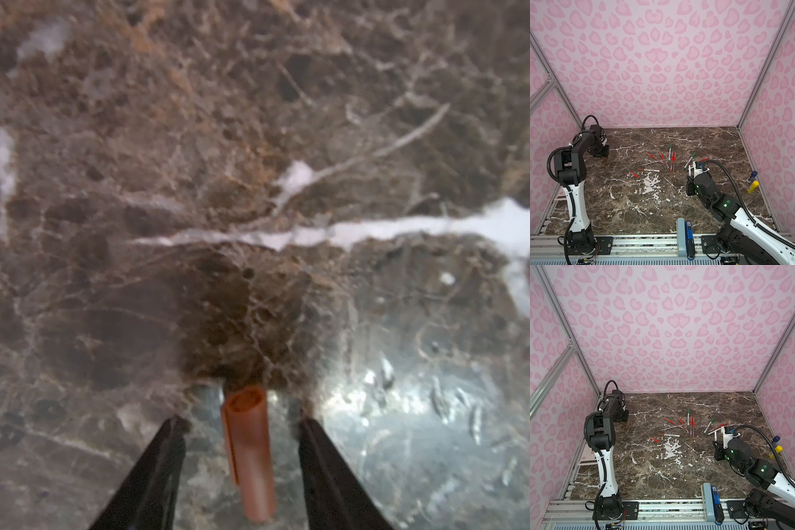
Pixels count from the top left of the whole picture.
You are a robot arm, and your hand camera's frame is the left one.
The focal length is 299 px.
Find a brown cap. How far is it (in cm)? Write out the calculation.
Position in the image: (248, 456)
Edge pixels: (229, 456), (270, 453)
Apparent size = √((270 - 229)² + (456 - 453)²) = 41 px
Real size ≈ 1.3 cm
Depth = focal length · real size / apparent size = 299 · 1.3 / 41 = 9.5 cm
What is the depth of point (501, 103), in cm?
6.9
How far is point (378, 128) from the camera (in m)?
0.07
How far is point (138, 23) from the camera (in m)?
0.07
